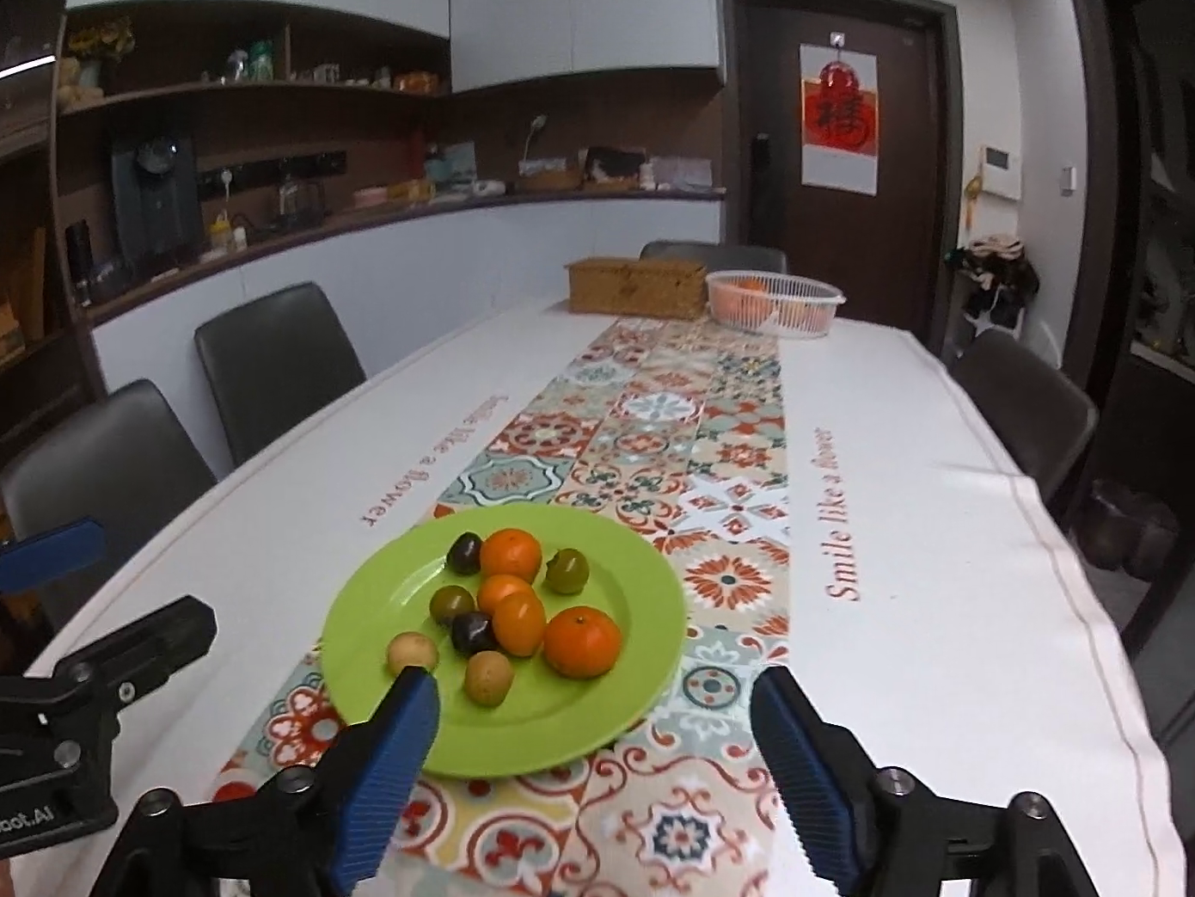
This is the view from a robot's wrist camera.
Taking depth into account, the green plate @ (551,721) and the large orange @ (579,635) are 47 millimeters apart.
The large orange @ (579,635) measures 41 millimeters across.
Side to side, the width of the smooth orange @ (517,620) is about 29 millimeters.
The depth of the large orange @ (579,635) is 271 millimeters.
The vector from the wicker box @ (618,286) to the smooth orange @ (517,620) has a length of 822 millimeters.
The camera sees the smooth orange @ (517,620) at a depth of 281 millimeters.
